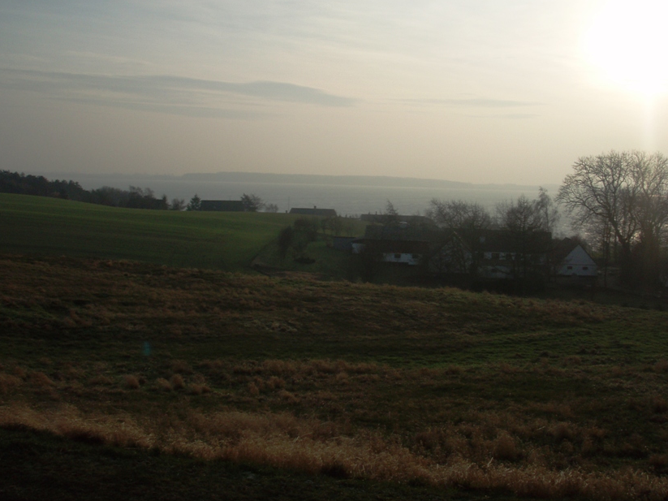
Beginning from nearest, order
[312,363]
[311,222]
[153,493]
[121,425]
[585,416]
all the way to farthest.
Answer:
1. [153,493]
2. [121,425]
3. [585,416]
4. [312,363]
5. [311,222]

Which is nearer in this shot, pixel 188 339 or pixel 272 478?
pixel 272 478

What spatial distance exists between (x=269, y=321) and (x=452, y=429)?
1349cm

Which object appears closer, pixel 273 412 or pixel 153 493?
pixel 153 493

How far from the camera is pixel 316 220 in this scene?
79754 mm

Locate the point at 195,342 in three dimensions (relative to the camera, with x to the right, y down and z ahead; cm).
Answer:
(-512, 338, 1993)

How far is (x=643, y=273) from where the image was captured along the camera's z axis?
46844 mm

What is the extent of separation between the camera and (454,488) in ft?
20.7

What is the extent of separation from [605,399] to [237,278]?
78.9ft

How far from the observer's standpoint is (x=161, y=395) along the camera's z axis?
45.4ft

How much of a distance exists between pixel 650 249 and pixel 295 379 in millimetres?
42861

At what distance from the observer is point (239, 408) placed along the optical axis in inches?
511

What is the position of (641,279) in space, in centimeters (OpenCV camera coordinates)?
(2671, 254, 4698)

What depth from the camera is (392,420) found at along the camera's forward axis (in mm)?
11851

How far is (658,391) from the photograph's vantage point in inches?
546

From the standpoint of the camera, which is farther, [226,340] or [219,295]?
[219,295]

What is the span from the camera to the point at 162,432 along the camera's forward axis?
9082mm

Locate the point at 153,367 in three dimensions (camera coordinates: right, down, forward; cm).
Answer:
(-551, 357, 1654)

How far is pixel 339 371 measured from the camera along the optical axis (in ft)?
54.8

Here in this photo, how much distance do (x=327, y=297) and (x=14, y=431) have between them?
72.4ft

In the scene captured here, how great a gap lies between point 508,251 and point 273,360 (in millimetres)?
33330

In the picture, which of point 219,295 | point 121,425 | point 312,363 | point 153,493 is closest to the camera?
point 153,493

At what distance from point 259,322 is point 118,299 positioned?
7.10 m
